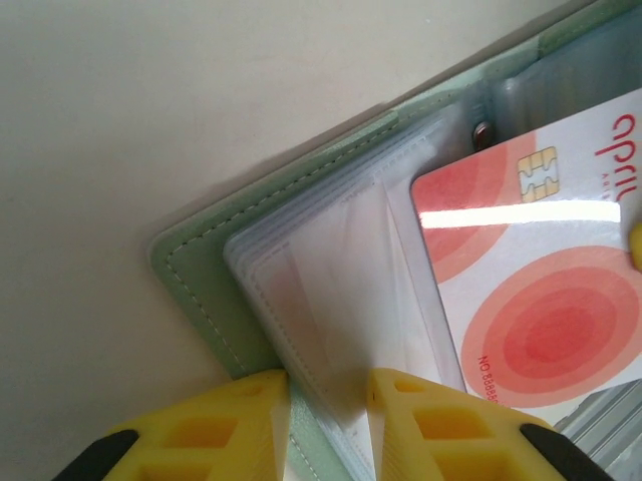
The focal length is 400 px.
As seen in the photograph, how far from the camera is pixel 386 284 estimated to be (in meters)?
0.085

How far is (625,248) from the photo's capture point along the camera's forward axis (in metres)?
0.095

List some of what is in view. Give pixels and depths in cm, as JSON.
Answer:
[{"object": "open holder", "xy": [201, 286], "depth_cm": 7.8}, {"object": "sleeves", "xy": [330, 280], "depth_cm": 7.9}]

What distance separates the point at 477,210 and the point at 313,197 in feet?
0.120

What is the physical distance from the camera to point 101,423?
0.078 metres

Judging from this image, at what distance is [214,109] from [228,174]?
12 mm

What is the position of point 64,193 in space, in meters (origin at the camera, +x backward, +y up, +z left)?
(-0.063, 0.007, 0.041)

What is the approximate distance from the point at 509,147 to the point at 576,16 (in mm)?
55

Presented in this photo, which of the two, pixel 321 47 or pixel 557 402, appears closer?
pixel 321 47

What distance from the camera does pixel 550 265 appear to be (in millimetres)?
94

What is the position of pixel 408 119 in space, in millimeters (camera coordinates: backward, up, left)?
(-89, 27, -20)

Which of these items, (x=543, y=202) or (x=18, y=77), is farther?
(x=543, y=202)

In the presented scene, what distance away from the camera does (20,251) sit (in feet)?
0.205

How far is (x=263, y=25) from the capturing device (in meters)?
0.069

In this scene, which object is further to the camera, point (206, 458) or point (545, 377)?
point (545, 377)

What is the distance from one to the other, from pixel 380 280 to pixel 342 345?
0.016 metres

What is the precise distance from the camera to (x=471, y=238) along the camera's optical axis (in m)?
0.087

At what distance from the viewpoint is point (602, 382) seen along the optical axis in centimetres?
11.5
